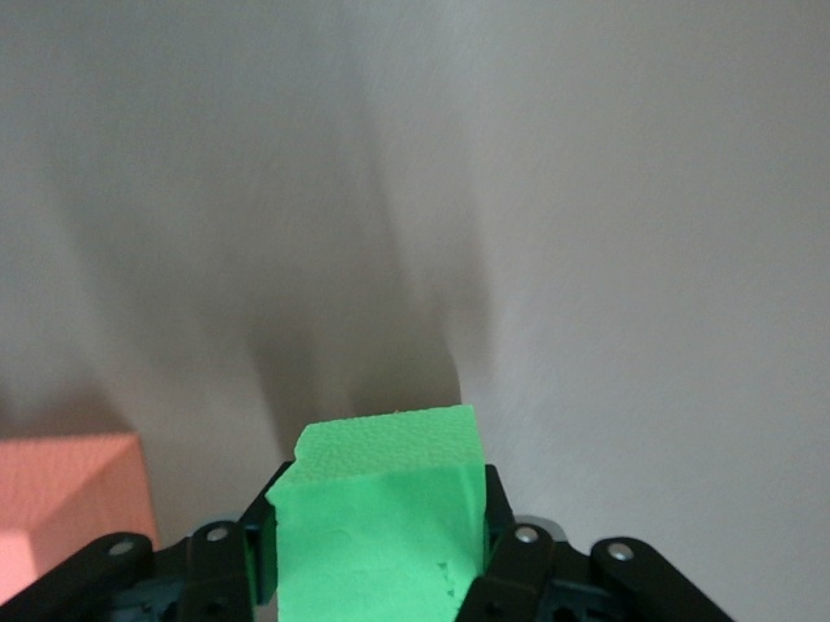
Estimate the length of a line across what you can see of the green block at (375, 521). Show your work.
Physical span ≈ 5.2 cm
Edge pixels: (276, 532), (484, 510)
Apparent span = √((484 - 276)² + (532 - 510)²) = 209 px
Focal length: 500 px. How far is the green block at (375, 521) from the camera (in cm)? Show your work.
Depth = focal length · physical span / apparent span = 500 · 5.2 / 209 = 12.4 cm
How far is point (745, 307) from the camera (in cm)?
19.3
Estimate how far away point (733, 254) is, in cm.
18.9
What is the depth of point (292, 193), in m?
0.179
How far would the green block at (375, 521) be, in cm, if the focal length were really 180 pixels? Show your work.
Depth = focal length · physical span / apparent span = 180 · 5.2 / 209 = 4.5 cm
